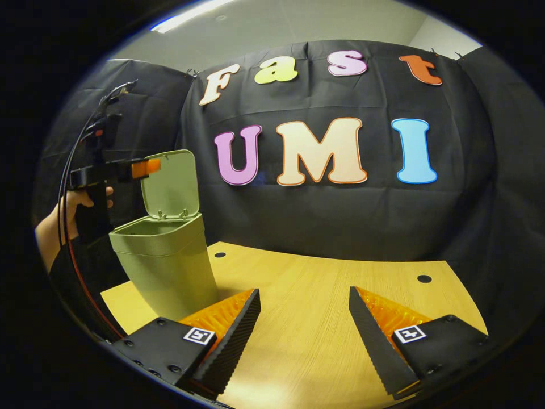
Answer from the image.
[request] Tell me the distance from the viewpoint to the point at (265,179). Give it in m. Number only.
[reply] 0.792
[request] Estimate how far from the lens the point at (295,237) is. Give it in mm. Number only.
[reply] 767
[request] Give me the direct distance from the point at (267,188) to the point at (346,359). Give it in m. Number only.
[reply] 0.728
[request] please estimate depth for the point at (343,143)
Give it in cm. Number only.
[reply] 62.8
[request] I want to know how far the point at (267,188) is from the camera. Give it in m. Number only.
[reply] 0.795
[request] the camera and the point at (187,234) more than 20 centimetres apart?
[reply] Yes.
